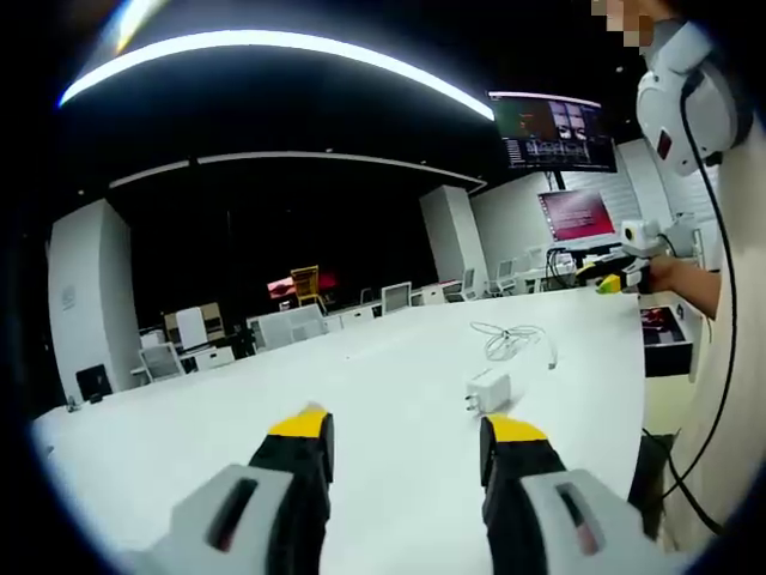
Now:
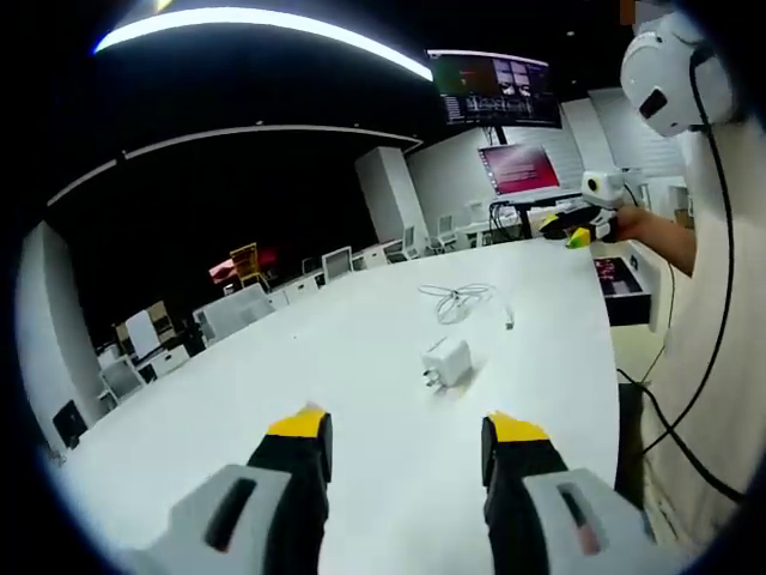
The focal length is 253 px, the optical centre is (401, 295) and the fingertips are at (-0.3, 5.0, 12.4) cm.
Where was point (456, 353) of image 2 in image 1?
[498, 383]
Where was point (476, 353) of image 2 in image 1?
[516, 387]
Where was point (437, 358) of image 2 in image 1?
[480, 386]
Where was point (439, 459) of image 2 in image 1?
[464, 475]
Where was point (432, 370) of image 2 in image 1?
[474, 396]
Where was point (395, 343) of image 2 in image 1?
[442, 372]
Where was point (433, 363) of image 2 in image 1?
[476, 390]
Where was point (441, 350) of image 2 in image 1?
[484, 379]
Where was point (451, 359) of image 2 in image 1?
[493, 388]
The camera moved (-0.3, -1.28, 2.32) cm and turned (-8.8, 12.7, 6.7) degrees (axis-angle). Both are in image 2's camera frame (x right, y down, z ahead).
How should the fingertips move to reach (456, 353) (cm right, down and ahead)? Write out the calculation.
Match in image 1: (498, 383)
Lens distortion: too large to triangulate
Estimated depth ~ 24.1 cm
Right of the camera ~ 5.4 cm
Down from the camera ~ 5.8 cm
From the fingertips = (right, down, depth) - fingertips = (5.4, 5.8, 24.1) - (-0.3, 5.0, 12.4) = (5.7, 0.8, 11.7) cm
If I closed now, would that point be between the fingertips? no
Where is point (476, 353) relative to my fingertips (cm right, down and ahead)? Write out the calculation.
Match in image 1: (516, 387)
Lens distortion: too large to triangulate
Estimated depth ~ 28.1 cm
Right of the camera ~ 8.8 cm
Down from the camera ~ 6.9 cm
From the fingertips = (right, down, depth) - fingertips = (8.8, 6.9, 28.1) - (-0.3, 5.0, 12.4) = (9.1, 1.9, 15.7) cm
If I closed now, would that point be between the fingertips? no
